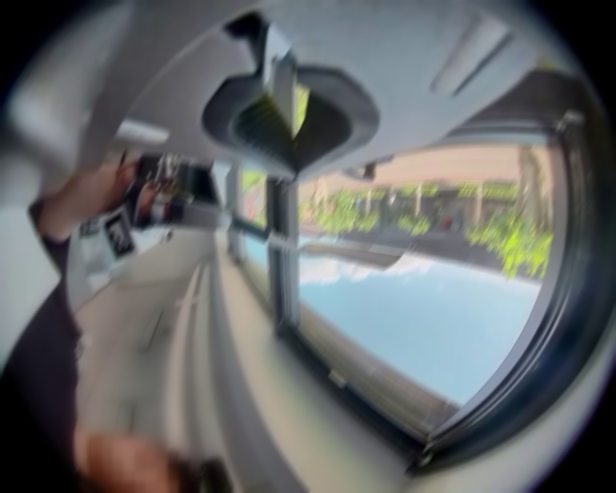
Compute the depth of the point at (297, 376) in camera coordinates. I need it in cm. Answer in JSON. {"result_cm": 53}
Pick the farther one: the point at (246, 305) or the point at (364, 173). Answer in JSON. {"result": "point at (246, 305)"}
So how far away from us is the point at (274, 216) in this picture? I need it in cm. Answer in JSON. {"result_cm": 64}
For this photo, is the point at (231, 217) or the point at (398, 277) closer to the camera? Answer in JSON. {"result": "point at (231, 217)"}
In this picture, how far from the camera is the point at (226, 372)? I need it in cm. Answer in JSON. {"result_cm": 69}
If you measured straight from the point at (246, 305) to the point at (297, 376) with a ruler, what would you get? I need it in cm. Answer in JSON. {"result_cm": 72}
